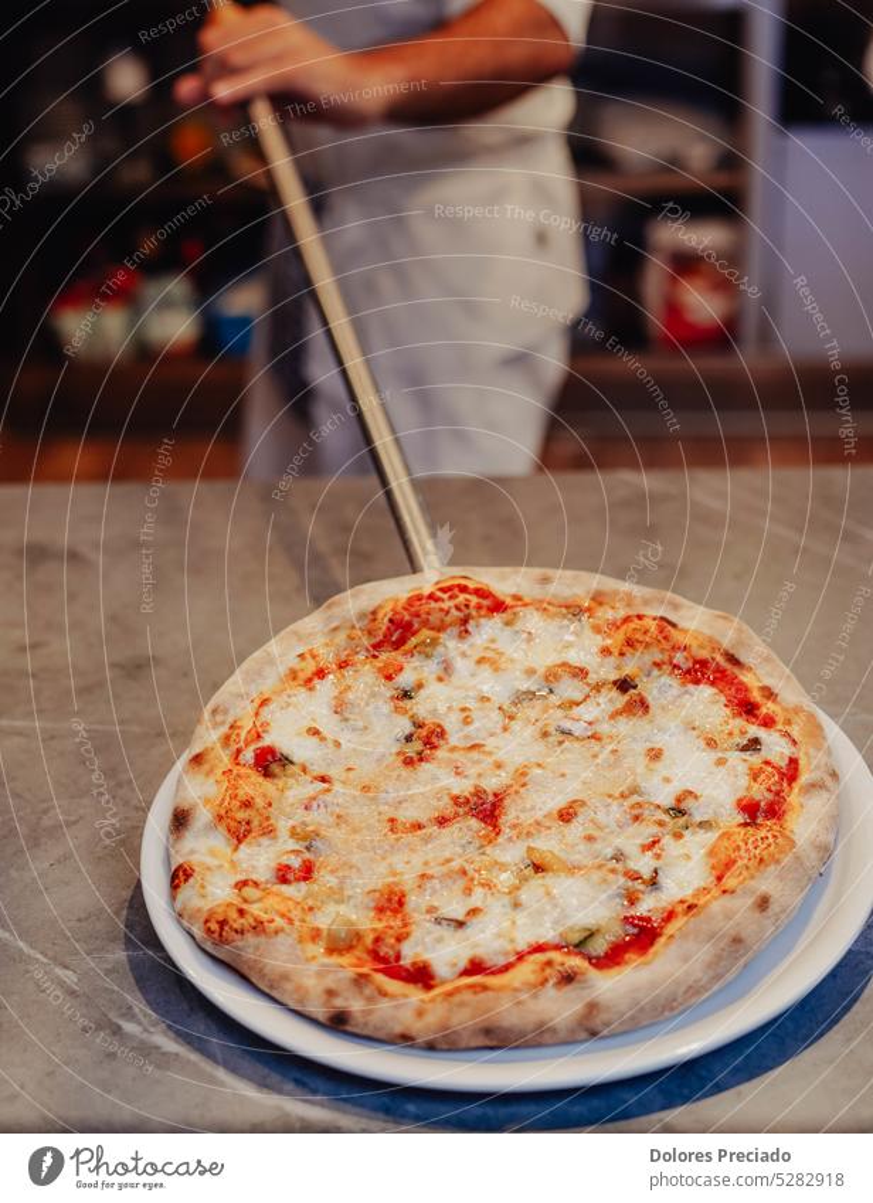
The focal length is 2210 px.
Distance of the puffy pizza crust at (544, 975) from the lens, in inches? 37.0 inches
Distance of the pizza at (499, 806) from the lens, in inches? 41.0 inches
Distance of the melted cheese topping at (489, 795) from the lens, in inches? 41.3 inches
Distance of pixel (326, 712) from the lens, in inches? 44.4 inches
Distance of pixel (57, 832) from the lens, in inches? 44.9 inches
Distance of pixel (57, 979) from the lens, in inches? 40.6 inches
